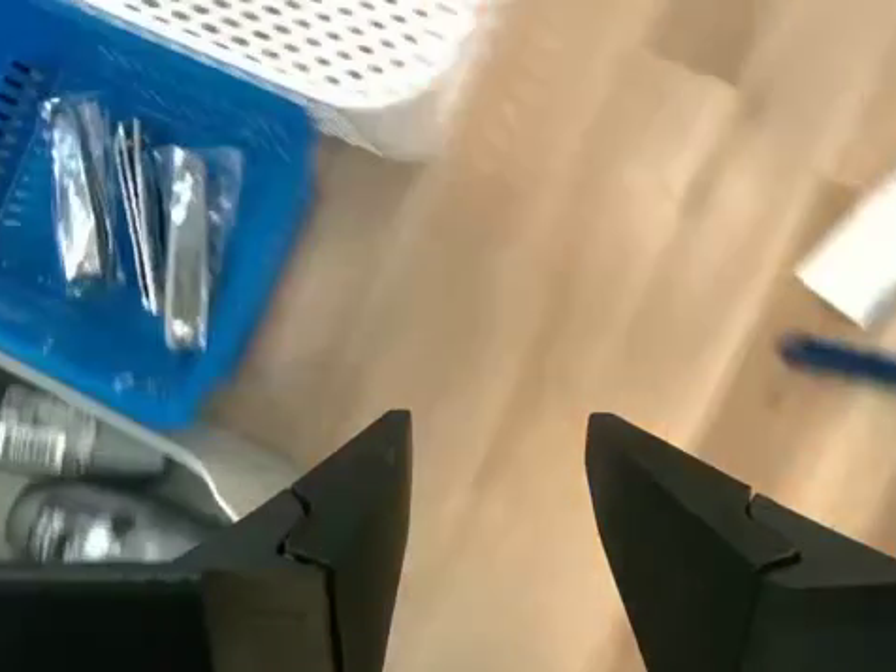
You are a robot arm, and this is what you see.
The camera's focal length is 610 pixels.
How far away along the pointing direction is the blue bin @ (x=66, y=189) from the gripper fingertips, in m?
0.16 m

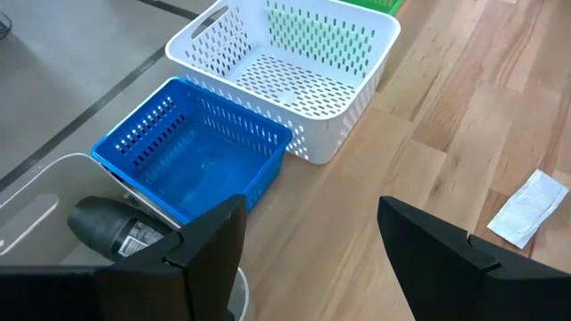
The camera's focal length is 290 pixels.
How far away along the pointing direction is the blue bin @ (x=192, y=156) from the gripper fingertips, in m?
0.20 m

